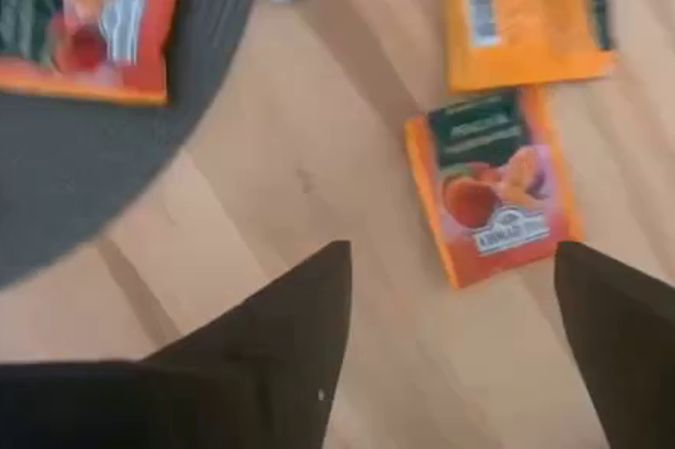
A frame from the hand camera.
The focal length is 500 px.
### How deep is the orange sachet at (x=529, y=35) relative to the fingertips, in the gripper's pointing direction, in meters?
0.123

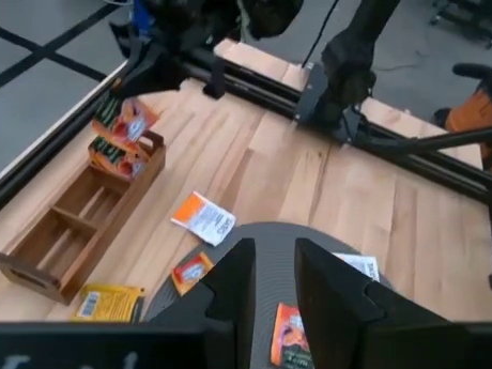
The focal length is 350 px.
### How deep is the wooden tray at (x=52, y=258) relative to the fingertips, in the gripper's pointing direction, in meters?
0.269

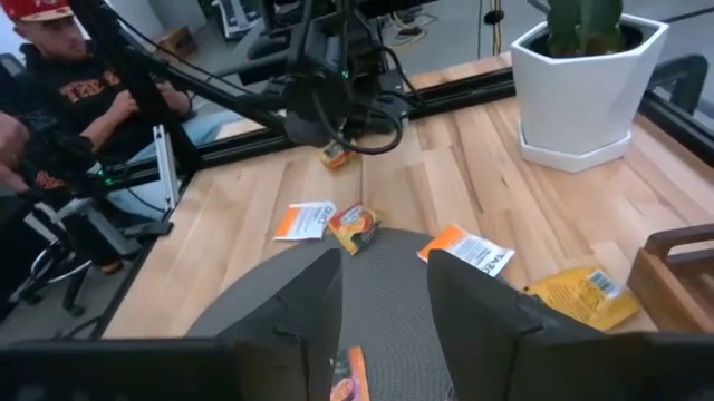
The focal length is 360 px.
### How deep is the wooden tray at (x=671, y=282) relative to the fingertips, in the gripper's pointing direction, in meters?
0.129

